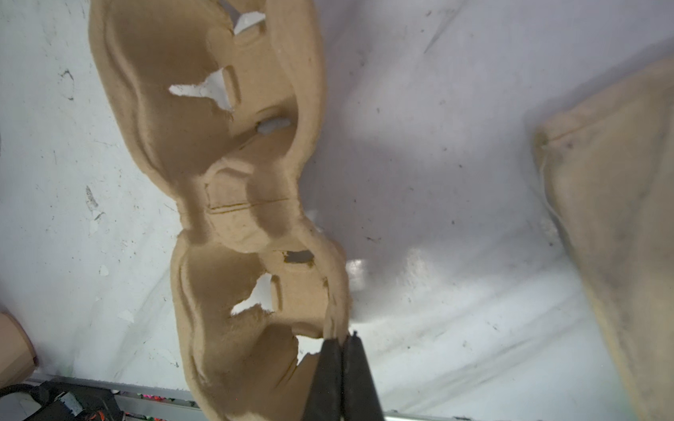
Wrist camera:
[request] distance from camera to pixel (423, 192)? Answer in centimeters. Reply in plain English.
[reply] The z-distance from the camera to pixel (423, 192) is 12.2 cm.
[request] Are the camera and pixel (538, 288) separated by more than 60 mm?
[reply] yep
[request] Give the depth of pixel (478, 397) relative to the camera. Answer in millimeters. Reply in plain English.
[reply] Pixel (478, 397) appears at a camera distance of 143 mm.
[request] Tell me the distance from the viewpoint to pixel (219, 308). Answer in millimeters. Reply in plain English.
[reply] The distance from the camera to pixel (219, 308) is 147 mm.
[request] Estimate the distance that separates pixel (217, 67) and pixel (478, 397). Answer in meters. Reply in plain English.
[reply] Measured in 3D, the distance from pixel (217, 67) to pixel (478, 397) is 0.213 m.
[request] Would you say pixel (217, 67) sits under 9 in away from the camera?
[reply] yep
